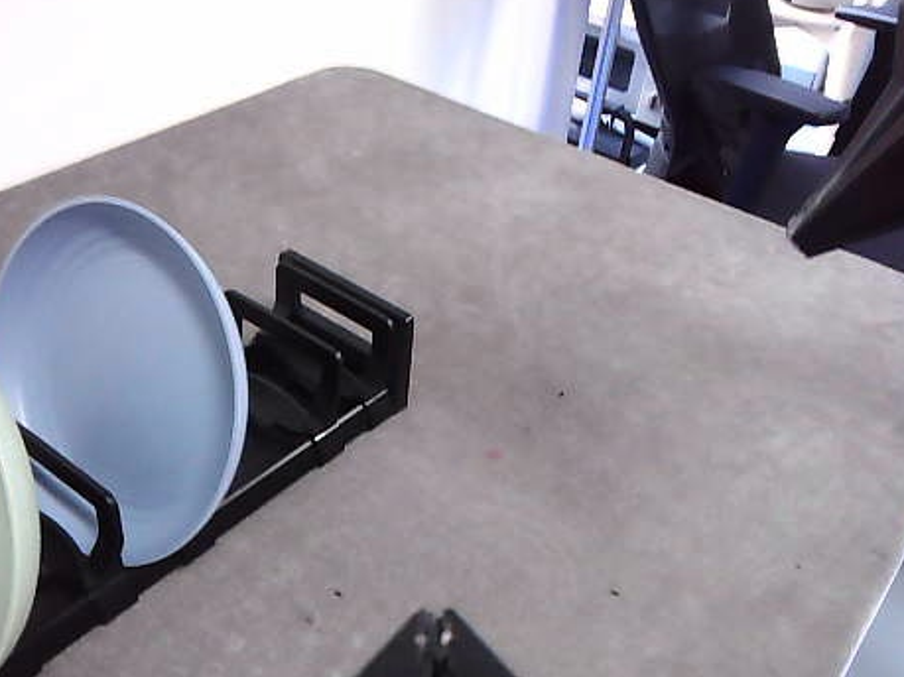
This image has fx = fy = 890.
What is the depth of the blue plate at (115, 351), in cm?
51.4
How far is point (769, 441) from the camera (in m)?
0.651
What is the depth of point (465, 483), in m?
0.594
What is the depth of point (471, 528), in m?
0.566
